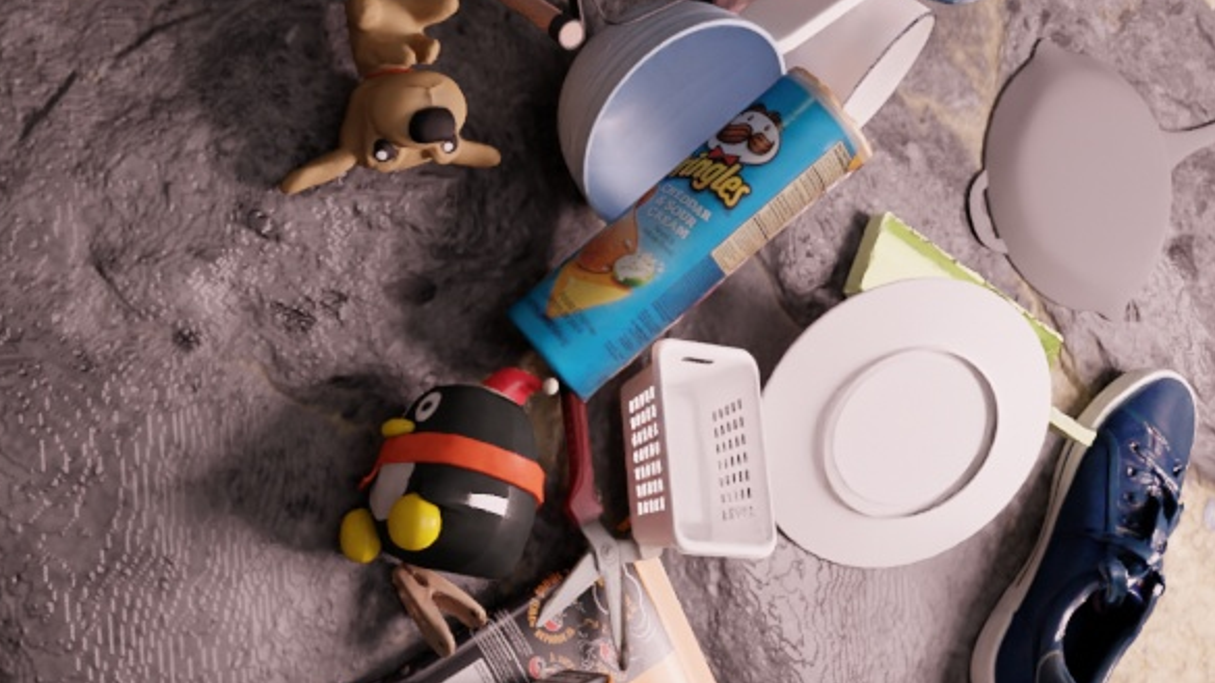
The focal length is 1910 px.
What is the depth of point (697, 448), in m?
1.122
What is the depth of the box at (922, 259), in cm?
130.7
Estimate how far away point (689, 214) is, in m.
1.088
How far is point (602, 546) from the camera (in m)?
1.144
